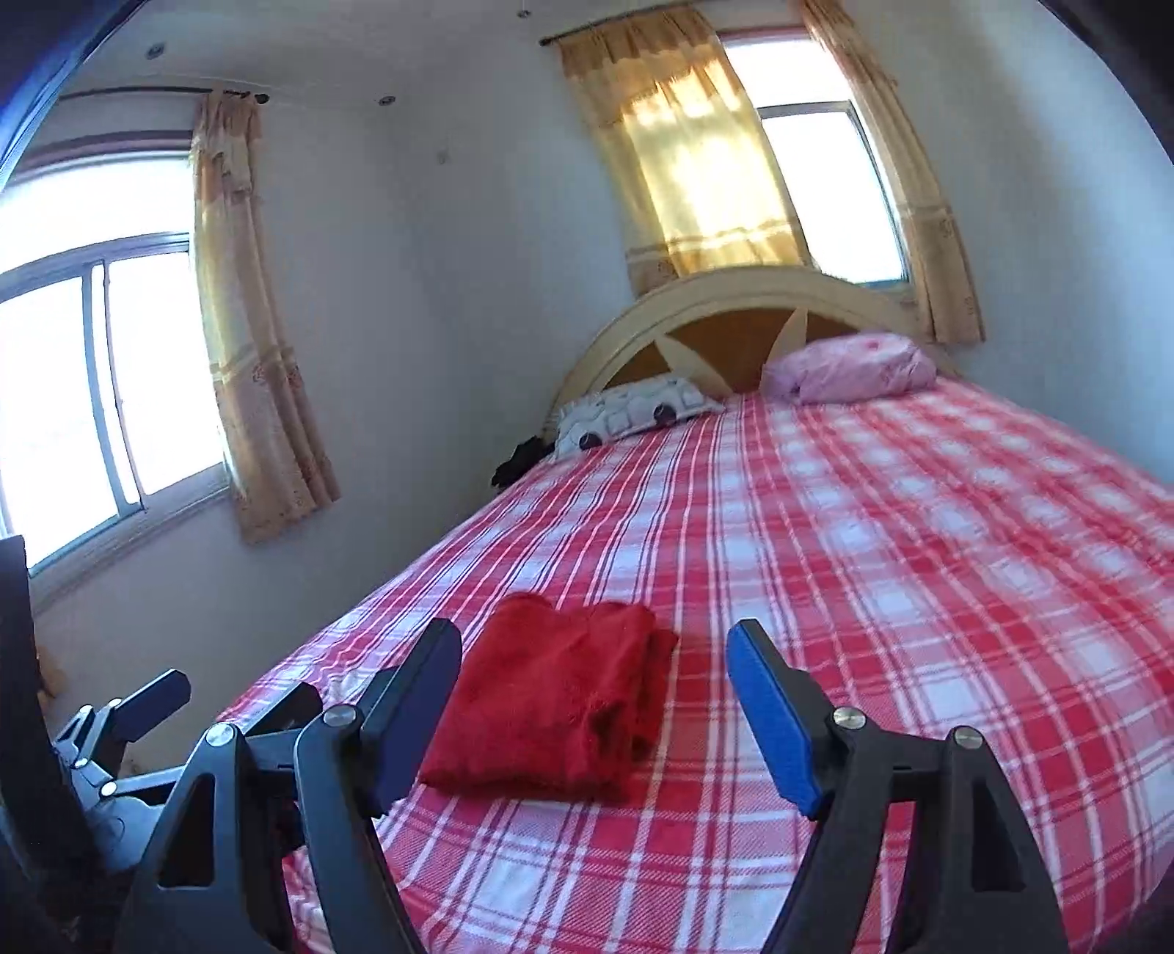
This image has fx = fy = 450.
To move the pink pillow at (x=845, y=369) onto the spot where the patterned pillow at (x=609, y=415) is, which way and how far in camera left/right, up/down and forward/back? 751mm to the left, 128mm down, 290mm forward
How must the pink pillow at (x=845, y=369) translate in the camera frame (left/right, up/down, forward/back) to arrive where the wooden headboard at (x=711, y=326) is? 314mm to the left, 310mm up, 496mm forward
